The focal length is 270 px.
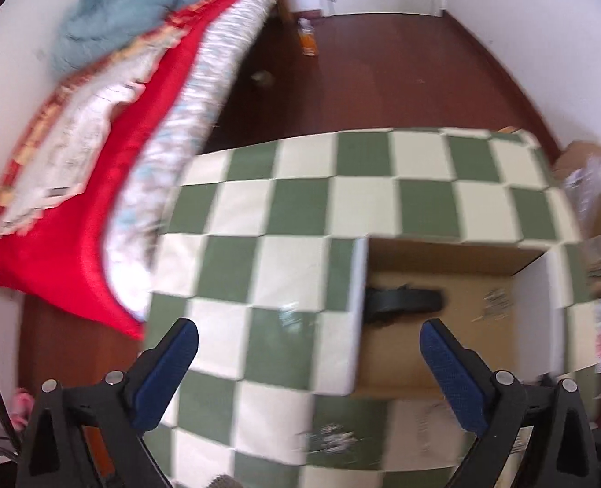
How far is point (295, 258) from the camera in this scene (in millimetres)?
294

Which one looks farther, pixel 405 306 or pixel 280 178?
pixel 280 178

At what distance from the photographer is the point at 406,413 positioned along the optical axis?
0.206 metres

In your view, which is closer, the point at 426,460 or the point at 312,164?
the point at 426,460

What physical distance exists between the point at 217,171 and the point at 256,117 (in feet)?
2.849

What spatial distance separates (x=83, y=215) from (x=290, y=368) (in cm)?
38.8

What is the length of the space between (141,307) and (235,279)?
19.0 centimetres

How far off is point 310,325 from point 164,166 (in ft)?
1.183

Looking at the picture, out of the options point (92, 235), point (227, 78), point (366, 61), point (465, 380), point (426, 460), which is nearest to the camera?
point (465, 380)

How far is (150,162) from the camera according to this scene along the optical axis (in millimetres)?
403

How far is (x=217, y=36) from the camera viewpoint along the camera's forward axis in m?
0.617

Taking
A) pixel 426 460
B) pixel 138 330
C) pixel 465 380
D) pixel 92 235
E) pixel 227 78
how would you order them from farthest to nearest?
1. pixel 227 78
2. pixel 138 330
3. pixel 92 235
4. pixel 426 460
5. pixel 465 380

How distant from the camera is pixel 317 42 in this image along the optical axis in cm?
134.0

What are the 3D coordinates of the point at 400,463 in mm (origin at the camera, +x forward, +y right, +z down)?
(184, 95, 213)

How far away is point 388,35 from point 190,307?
1.826 metres

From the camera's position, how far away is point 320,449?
0.680 feet

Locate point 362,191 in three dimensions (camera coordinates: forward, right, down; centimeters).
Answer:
(31.0, 7.3, -6.2)

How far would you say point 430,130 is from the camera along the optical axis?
1.074ft

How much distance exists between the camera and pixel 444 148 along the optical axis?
311 millimetres

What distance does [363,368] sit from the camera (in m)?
0.233

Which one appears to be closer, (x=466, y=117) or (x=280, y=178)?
(x=280, y=178)

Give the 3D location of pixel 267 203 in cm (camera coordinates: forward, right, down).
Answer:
(33.0, -4.0, -4.9)

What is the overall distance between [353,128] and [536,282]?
36.33 inches
